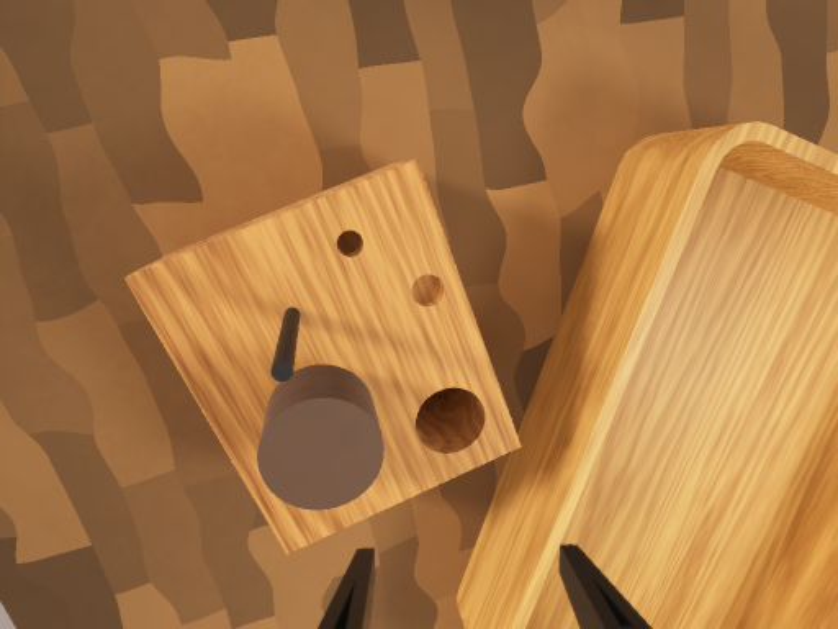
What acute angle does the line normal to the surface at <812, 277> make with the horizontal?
about 90 deg
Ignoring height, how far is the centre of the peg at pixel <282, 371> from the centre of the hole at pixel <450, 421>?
about 7.4 cm
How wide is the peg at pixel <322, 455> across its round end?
about 3.9 cm
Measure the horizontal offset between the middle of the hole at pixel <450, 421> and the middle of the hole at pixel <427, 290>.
about 5.4 cm
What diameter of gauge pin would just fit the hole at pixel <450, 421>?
about 2.8 cm
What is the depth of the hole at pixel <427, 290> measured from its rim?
about 0.5 cm
